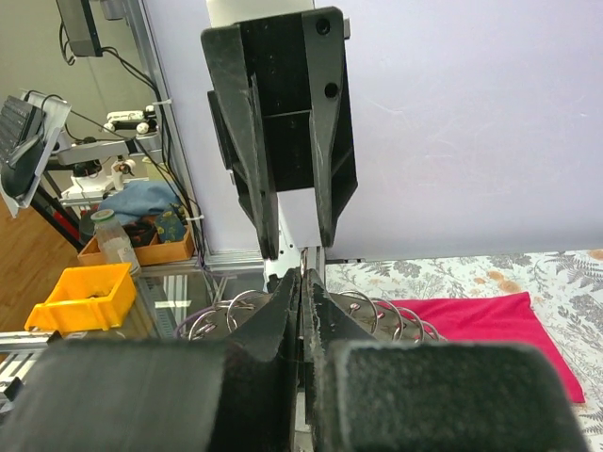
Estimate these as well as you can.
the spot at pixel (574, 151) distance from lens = 29.8 inches
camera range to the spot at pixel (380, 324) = 25.0 inches
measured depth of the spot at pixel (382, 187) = 32.2 inches
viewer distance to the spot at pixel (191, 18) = 26.0 inches
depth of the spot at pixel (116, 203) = 39.7 inches
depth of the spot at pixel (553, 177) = 31.0 inches
